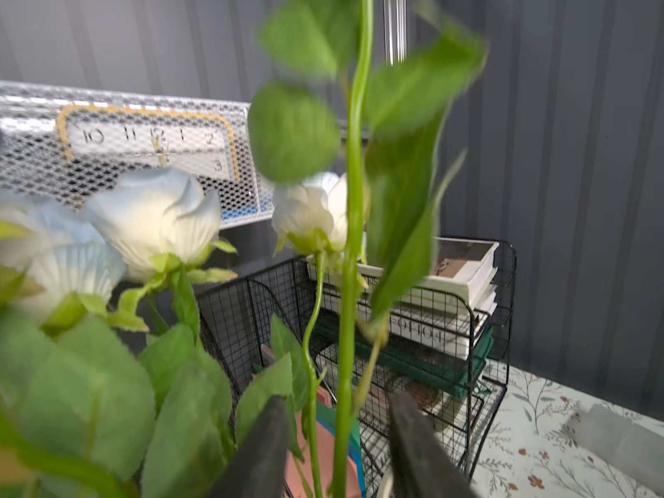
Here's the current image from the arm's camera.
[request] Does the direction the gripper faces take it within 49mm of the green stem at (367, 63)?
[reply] No
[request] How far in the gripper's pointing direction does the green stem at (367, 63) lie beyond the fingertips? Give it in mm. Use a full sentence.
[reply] Depth-wise, along the approach, the green stem at (367, 63) lies in front of the fingers by 35mm.
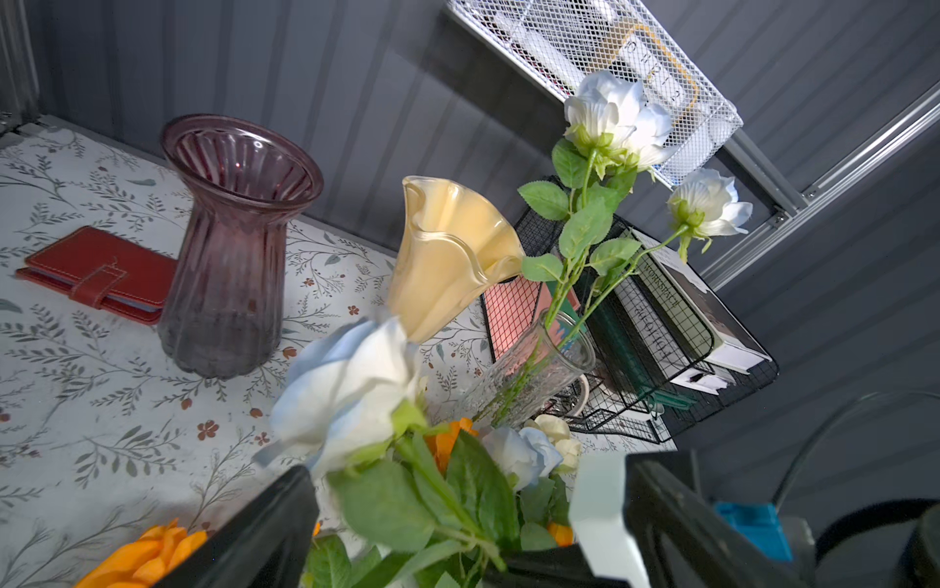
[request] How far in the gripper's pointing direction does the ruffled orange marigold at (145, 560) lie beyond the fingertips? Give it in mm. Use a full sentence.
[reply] Depth-wise, along the approach, the ruffled orange marigold at (145, 560) lies in front of the fingers by 49mm.
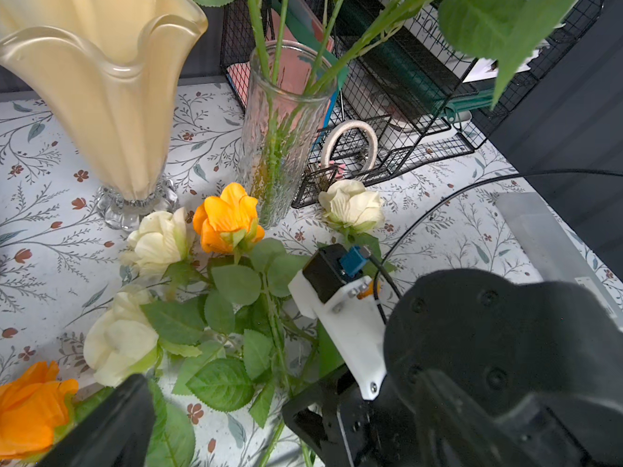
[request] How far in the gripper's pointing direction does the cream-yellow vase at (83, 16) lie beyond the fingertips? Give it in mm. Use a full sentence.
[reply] Depth-wise, along the approach, the cream-yellow vase lies in front of the fingers by 237mm.
